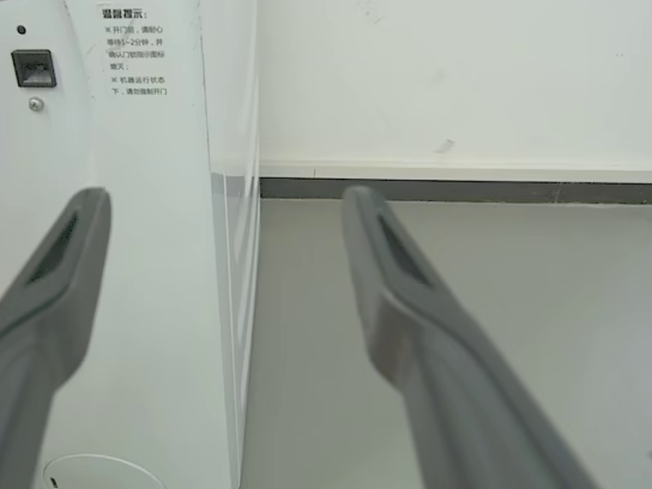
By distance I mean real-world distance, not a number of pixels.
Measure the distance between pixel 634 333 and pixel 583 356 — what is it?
0.088 m

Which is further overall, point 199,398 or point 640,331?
point 640,331

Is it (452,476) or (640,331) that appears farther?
(640,331)

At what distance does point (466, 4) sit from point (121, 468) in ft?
2.449

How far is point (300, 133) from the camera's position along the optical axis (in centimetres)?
98.3

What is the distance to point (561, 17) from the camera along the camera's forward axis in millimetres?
879

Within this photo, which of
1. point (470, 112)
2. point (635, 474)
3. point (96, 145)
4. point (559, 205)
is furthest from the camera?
point (559, 205)

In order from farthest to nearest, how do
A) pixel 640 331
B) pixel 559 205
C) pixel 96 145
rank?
pixel 559 205 > pixel 640 331 > pixel 96 145

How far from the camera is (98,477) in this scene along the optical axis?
0.520 meters

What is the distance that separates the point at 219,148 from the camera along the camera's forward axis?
13.97 inches

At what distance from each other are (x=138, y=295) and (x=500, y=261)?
2.229 feet

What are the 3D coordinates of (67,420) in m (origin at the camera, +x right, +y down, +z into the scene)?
(-0.209, 0.144, 0.468)

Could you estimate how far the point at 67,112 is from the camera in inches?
12.51

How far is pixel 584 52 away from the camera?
91.1 cm

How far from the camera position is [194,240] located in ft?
1.178

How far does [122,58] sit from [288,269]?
0.647 meters

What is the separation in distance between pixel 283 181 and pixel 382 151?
17.7cm

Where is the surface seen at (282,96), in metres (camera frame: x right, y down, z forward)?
(-0.070, -0.240, 0.940)

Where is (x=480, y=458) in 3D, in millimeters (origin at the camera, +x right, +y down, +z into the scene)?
(17, 24, 74)

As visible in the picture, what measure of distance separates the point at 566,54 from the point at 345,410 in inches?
23.87

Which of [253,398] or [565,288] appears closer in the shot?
[253,398]

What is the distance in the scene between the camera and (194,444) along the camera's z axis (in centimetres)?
48.9

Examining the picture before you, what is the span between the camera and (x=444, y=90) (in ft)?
3.089
